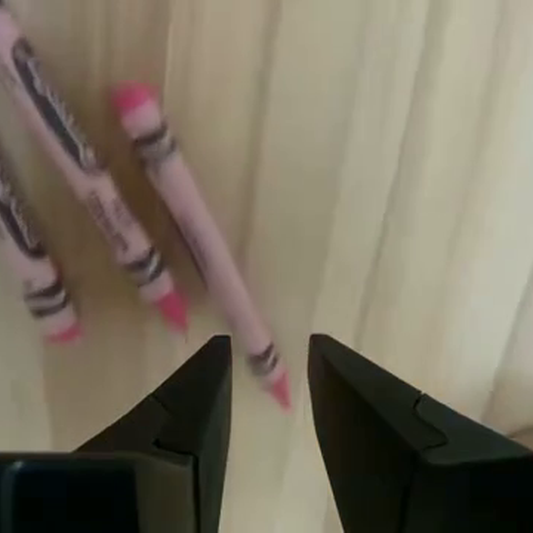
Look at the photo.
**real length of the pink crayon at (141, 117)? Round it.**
9 cm.

